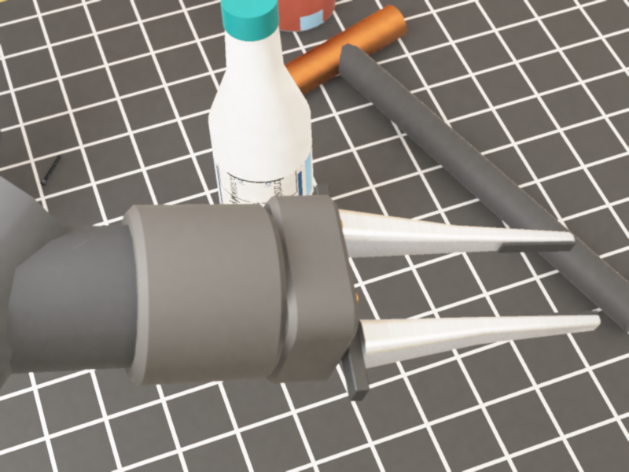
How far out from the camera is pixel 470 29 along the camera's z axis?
0.92 meters

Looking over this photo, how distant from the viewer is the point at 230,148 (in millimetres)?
667

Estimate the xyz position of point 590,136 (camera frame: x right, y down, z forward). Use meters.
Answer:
(0.201, -0.073, 0.848)

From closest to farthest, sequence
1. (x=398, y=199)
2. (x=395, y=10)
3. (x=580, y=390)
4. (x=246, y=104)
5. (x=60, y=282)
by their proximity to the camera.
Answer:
(x=60, y=282)
(x=246, y=104)
(x=580, y=390)
(x=398, y=199)
(x=395, y=10)

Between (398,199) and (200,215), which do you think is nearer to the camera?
(200,215)

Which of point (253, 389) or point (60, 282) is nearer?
point (60, 282)

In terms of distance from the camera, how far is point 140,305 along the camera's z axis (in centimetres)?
42.6

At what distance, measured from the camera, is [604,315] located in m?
0.76

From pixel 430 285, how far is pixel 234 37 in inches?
9.62

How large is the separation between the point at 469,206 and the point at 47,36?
365mm

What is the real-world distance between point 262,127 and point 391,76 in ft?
0.74

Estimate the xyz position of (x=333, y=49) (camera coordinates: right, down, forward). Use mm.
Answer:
(14, -140, 870)

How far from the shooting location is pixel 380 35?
88.4cm

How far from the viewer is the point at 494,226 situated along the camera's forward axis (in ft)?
2.63

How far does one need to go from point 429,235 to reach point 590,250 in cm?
29.5

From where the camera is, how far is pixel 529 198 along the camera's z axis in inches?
30.95

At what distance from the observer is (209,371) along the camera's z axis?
1.463 ft
